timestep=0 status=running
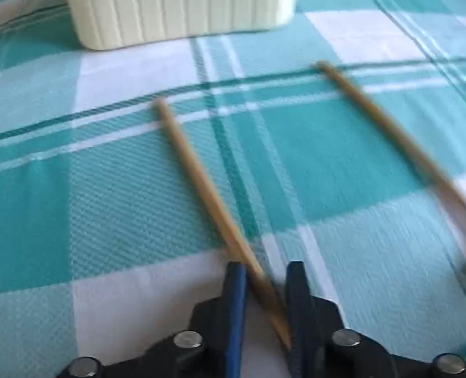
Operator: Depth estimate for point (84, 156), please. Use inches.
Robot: 6.4 inches
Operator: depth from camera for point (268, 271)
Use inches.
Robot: 5.1 inches
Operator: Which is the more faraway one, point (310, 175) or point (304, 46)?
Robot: point (304, 46)
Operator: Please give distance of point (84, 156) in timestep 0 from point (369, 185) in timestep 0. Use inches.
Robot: 5.5 inches
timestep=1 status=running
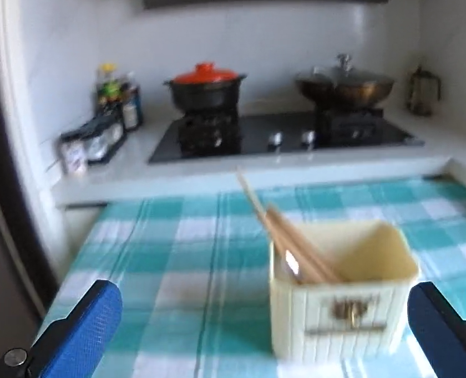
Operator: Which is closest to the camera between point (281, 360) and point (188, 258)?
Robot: point (281, 360)
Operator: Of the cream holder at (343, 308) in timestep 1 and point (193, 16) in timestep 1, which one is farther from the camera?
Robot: point (193, 16) in timestep 1
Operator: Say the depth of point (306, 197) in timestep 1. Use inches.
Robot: 29.3 inches
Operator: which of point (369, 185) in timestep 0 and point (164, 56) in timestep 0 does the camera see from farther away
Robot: point (164, 56) in timestep 0
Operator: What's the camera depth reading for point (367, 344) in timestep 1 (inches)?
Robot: 13.7 inches
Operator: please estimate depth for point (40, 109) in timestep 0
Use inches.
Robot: 7.2 inches
